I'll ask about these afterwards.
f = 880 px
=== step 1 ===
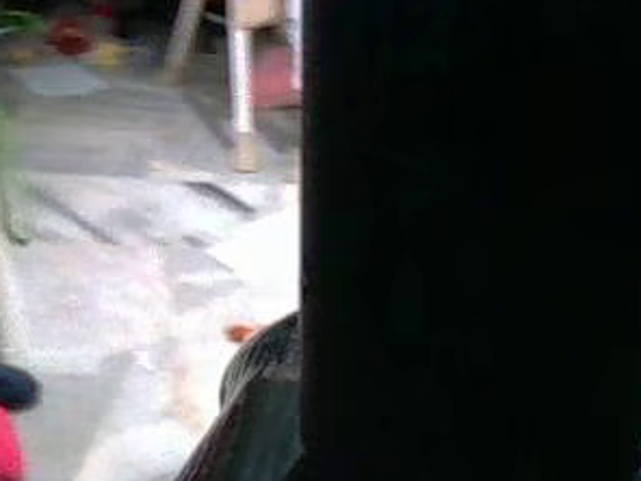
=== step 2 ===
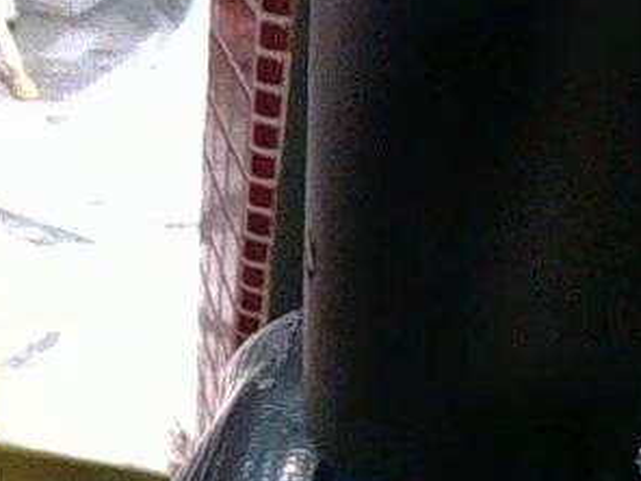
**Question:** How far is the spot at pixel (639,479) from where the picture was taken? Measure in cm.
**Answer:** 6.1 centimetres

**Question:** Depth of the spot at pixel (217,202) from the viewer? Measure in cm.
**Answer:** 61.8 centimetres

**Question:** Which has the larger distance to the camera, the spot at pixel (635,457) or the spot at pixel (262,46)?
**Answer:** the spot at pixel (262,46)

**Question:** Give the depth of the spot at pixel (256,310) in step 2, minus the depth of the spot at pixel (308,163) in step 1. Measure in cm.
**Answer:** 49.8 centimetres

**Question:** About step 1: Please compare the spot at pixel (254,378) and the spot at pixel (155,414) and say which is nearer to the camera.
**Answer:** the spot at pixel (254,378)

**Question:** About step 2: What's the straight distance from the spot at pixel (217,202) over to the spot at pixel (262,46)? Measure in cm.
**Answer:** 17.4 centimetres

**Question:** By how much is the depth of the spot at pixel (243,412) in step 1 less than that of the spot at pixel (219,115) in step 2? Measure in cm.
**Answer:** 53.1 centimetres

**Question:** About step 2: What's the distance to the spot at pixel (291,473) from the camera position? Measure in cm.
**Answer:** 6.1 centimetres

